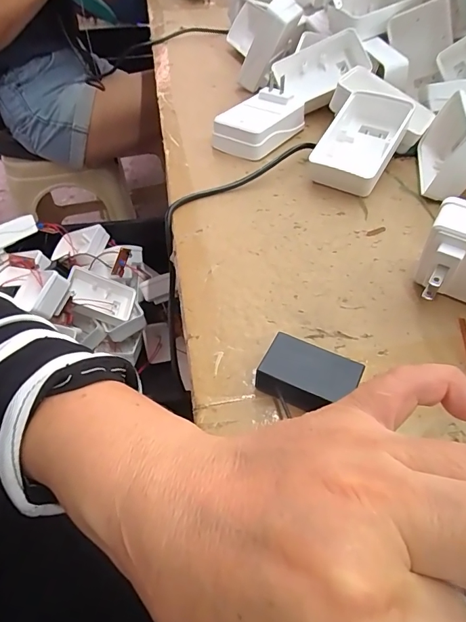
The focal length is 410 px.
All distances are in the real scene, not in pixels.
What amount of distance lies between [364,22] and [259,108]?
5.83 inches

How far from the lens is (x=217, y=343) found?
0.24 m

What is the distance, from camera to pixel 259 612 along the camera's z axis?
0.309ft

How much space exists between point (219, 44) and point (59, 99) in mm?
476

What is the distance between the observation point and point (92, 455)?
0.15 metres

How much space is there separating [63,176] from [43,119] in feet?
0.51

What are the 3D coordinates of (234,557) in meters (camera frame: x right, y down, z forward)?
(0.000, 0.061, 0.103)

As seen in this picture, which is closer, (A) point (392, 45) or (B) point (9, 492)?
(B) point (9, 492)

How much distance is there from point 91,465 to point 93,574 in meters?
0.25

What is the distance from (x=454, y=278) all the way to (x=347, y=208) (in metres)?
0.11

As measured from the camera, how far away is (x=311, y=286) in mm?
270

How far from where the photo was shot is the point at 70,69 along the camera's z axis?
930 mm

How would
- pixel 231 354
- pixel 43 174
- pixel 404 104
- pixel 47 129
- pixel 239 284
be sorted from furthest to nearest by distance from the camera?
pixel 43 174, pixel 47 129, pixel 404 104, pixel 239 284, pixel 231 354

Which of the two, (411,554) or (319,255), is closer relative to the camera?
(411,554)

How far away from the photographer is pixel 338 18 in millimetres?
432

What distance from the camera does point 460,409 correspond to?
0.459ft

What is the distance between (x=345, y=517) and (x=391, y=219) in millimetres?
268

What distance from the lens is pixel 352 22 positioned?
0.42 m

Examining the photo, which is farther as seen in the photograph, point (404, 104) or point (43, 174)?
point (43, 174)

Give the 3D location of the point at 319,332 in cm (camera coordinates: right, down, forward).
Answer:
(5.1, 1.3, 24.6)

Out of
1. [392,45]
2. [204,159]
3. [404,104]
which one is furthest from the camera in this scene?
[392,45]

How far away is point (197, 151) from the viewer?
0.40 m

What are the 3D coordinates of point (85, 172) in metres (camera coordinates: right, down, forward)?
(-0.392, -0.367, 1.099)
